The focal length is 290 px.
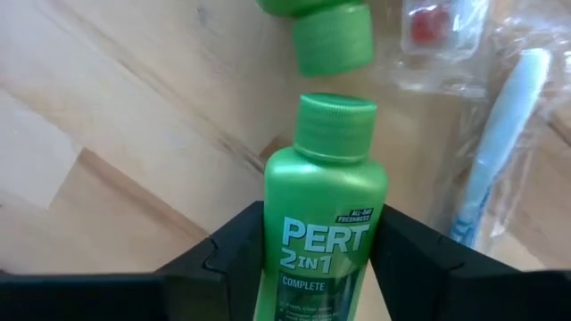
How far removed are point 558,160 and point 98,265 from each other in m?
0.203

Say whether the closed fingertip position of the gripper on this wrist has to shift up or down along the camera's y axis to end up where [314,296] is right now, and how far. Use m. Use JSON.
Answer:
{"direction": "down", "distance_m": 0.023}

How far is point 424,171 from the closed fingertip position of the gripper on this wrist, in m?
0.043

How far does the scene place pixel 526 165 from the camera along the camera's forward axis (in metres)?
0.107

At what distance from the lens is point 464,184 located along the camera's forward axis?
112mm

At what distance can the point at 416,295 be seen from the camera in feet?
0.228

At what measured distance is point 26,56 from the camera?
10.4cm

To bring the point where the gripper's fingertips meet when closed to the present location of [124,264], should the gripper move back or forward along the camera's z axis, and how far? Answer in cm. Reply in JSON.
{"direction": "forward", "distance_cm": 3.1}

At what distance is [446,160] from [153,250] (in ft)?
0.436

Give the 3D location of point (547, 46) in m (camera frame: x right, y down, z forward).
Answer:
(0.081, -0.036, 0.091)

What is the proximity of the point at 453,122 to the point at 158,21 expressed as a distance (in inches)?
4.25

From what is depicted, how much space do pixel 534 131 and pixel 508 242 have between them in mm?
49

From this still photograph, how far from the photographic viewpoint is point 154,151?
11.5cm

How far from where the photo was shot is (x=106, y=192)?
0.409 ft

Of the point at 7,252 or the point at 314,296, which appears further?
the point at 7,252

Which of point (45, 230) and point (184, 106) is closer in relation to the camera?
point (184, 106)

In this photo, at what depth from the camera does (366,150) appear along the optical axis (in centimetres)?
8.1

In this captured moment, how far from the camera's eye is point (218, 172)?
0.117m

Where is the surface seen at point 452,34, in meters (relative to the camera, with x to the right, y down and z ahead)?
(0.050, -0.040, 0.090)

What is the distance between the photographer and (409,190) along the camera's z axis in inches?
4.51

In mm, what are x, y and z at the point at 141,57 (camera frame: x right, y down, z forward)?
(-53, -36, 101)

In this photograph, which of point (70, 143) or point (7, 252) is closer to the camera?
point (70, 143)

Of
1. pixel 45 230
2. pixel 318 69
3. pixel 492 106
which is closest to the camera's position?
pixel 318 69

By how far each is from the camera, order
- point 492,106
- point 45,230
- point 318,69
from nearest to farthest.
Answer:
point 318,69 → point 492,106 → point 45,230

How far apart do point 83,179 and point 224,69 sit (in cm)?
8.0

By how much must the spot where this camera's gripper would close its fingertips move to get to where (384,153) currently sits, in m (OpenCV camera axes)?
(0.024, -0.021, 0.000)

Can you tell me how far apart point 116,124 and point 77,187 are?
3.8 cm
